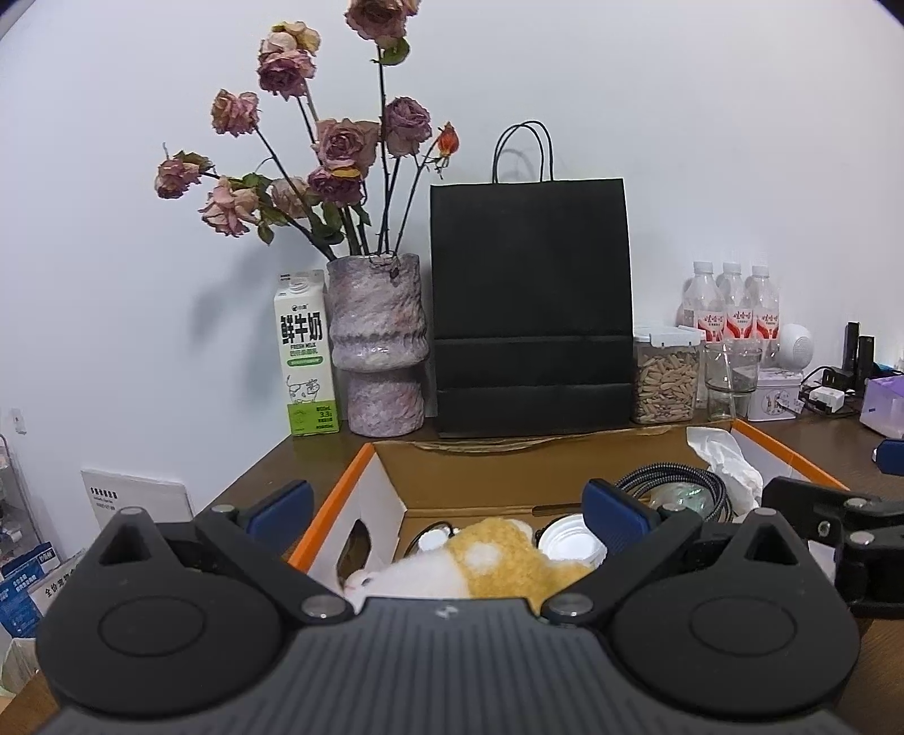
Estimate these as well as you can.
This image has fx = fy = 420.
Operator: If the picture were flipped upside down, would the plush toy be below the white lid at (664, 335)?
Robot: no
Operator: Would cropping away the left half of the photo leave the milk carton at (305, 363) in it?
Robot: no
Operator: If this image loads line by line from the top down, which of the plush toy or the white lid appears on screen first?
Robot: the white lid
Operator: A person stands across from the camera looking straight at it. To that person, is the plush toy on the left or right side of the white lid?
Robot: right
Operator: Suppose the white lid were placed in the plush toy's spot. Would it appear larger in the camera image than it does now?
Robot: yes
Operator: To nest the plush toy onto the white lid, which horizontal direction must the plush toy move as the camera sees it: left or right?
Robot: right
